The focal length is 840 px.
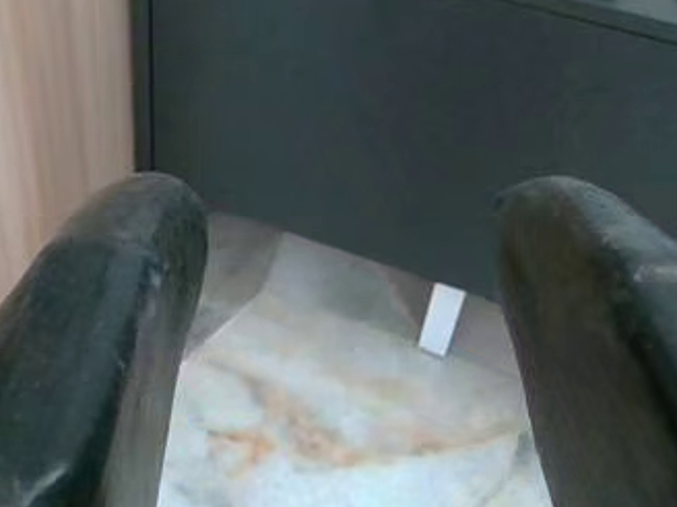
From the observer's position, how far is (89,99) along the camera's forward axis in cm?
77.2

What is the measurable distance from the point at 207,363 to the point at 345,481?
225mm

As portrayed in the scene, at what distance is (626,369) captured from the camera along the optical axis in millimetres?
69

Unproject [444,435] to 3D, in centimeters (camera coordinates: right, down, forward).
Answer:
(12.5, 21.7, 103.4)

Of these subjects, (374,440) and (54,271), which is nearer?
(54,271)

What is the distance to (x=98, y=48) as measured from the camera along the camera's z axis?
754mm

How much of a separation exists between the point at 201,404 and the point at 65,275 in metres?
0.97

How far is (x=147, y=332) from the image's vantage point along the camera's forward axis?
0.07 meters

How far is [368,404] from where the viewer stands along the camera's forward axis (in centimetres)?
104.7

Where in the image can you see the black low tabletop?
(494, 81)

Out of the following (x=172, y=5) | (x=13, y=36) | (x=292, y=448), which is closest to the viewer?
(x=13, y=36)

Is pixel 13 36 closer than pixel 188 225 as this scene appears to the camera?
No

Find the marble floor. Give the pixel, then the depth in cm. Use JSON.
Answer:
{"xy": [308, 413], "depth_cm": 102.6}

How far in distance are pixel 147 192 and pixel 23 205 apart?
732 mm

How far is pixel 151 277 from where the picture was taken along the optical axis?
0.236ft

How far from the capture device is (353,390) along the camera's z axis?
1.06 metres

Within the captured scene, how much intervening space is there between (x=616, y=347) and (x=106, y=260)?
4.3 cm

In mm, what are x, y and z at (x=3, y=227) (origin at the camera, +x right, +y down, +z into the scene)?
(-329, -25, 797)

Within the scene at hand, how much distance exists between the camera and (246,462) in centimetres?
96.7
